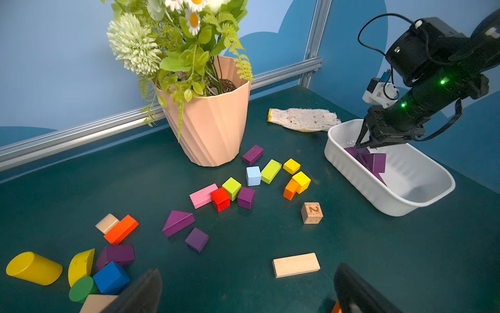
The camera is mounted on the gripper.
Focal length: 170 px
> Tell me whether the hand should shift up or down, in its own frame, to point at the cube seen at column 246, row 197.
down
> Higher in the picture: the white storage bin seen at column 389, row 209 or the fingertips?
the white storage bin seen at column 389, row 209
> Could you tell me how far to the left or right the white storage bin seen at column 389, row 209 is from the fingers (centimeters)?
right: 28.5
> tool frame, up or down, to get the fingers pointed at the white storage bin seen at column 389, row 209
down
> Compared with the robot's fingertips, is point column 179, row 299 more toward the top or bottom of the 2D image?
bottom
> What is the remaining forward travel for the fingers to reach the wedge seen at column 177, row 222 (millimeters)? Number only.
179
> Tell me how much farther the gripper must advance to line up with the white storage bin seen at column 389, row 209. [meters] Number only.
0.215
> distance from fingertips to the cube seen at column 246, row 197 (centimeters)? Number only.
25.2
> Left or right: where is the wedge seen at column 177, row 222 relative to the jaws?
left
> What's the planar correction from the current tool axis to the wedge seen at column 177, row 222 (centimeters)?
left: 12.3, then down: 13.2
